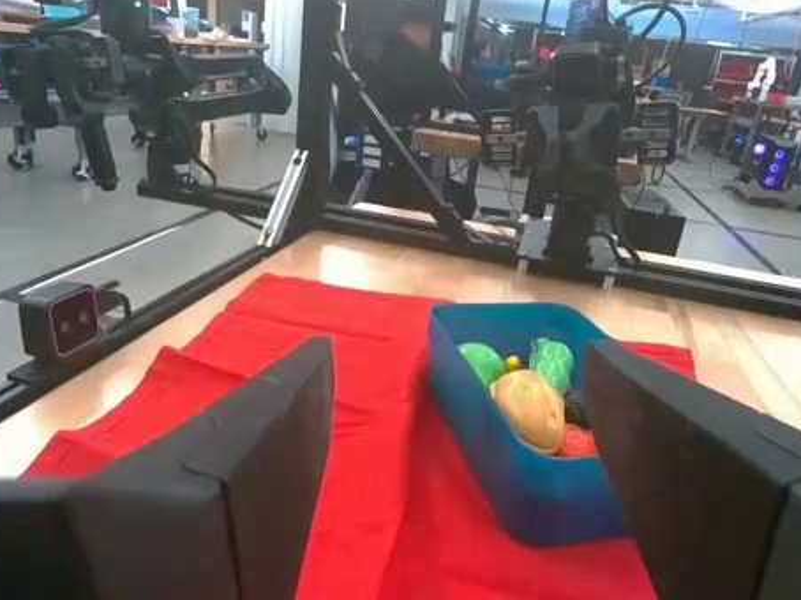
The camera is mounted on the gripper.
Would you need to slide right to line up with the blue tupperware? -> Yes
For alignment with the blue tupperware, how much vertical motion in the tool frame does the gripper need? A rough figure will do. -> Down 151 mm
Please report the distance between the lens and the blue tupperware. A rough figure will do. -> 292 mm
